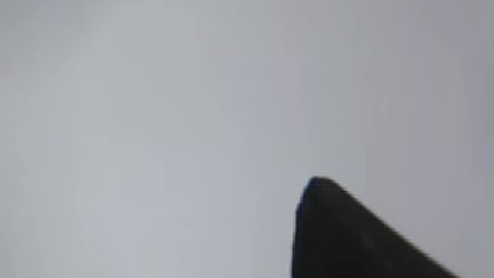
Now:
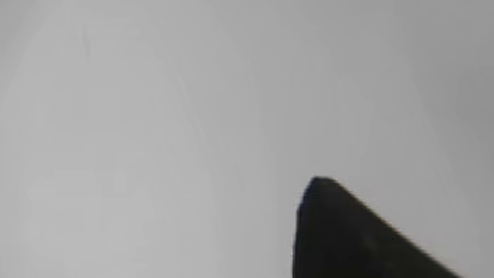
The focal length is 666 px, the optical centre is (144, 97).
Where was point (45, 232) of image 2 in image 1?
[99, 212]
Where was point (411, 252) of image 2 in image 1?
on the gripper
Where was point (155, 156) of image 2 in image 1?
[216, 151]
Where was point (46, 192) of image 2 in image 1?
[105, 173]
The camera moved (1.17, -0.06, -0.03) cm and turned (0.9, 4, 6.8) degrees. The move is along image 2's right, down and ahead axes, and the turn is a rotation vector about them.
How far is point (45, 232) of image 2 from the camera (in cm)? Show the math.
Match in image 1: (99, 212)
Lens distortion: small
Without the rotation = (99, 212) rotated by (-0.9, -4, -6.8) degrees = (67, 231)
Shift in x = 67 - 45 = 22 px
Pixels from centre = 67 - 144 = -77 px
Depth = (focal length * move right - pixels from centre * move ahead) / shift = (666 * 1.17 - (-77) * (-0.03)) / 22 = (779.22 - 2.31) / 22 = 776.91 / 22 = 35.3 cm
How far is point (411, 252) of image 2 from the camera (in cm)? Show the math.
Match in image 1: it moves with the camera, so can't triangulate
Estimated depth: about 9.3 cm
